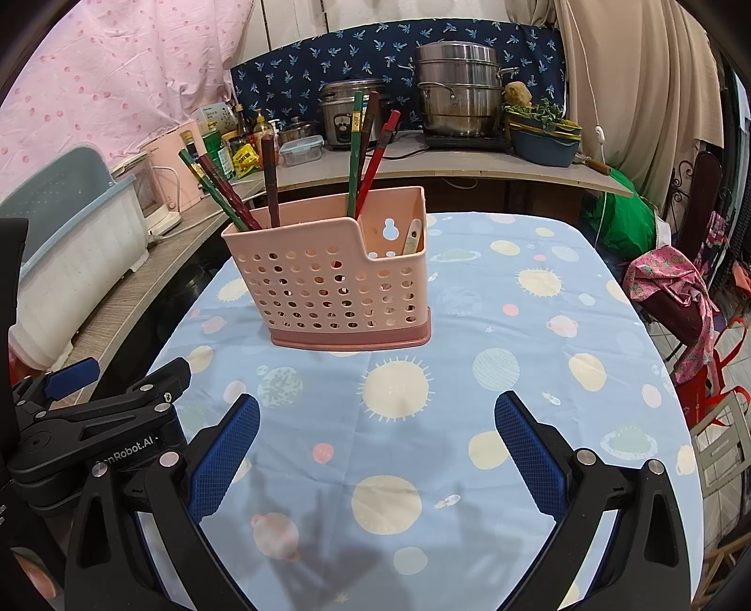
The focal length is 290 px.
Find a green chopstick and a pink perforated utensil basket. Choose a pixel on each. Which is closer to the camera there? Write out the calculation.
Green chopstick: pixel (183, 153), depth ≈ 19.7 cm
Pink perforated utensil basket: pixel (329, 281), depth ≈ 25.2 cm
Comparison: 19.7 < 25.2
Closer: green chopstick
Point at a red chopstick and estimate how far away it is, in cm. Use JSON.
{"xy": [387, 132], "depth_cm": 21.9}
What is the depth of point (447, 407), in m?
0.243
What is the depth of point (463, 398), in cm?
24.6
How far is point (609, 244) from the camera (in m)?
0.743
